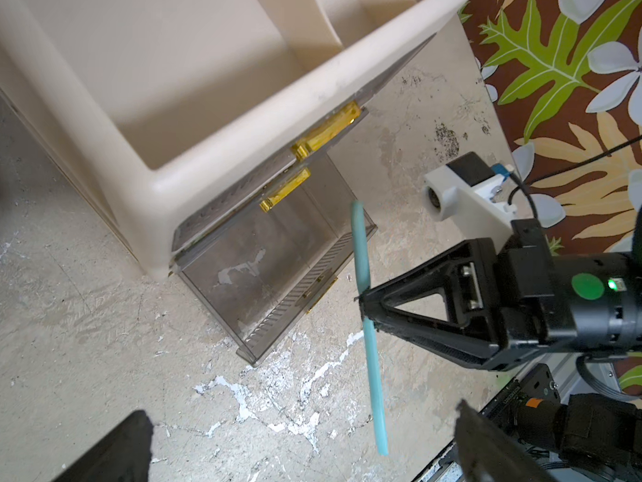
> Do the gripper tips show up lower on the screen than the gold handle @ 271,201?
Yes.
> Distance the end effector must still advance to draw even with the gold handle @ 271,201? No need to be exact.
Around 15 centimetres to go.
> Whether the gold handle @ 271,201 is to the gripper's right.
no
